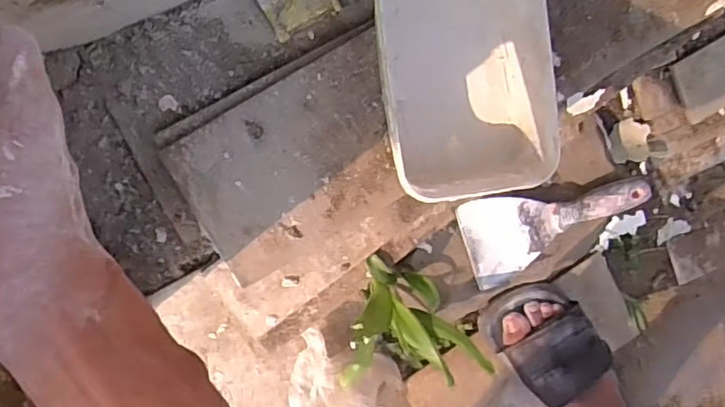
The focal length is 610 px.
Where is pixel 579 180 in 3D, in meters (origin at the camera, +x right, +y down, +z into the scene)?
(0.239, -0.025, 0.673)

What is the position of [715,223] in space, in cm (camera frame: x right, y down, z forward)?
(44.9, 2.5, 78.1)

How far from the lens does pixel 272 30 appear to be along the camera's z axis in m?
0.568

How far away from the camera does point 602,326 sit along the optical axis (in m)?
0.780

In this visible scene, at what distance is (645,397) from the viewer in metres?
0.796

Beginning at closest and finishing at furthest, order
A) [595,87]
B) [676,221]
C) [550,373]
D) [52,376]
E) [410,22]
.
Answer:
[52,376] < [410,22] < [595,87] < [550,373] < [676,221]

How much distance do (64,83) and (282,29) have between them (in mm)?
202

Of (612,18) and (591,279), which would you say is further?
(591,279)

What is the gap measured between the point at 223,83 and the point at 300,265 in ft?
0.630

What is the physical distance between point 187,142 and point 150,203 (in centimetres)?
9.2

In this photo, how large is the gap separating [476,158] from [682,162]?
0.327 meters

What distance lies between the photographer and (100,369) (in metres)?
0.224

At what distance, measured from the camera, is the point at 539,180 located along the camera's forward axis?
0.513 meters

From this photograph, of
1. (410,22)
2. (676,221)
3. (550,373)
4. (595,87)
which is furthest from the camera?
(676,221)

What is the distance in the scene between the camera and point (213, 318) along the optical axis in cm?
64.7

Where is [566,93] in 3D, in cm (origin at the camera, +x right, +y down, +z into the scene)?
(19.9, -10.8, 59.3)

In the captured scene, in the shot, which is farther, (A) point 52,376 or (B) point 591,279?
(B) point 591,279

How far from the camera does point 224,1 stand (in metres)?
0.555

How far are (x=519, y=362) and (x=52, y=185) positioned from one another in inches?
23.62

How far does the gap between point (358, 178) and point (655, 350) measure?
0.489 metres

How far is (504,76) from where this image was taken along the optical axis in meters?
0.573

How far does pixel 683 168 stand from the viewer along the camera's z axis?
0.749 metres

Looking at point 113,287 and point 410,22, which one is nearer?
point 113,287
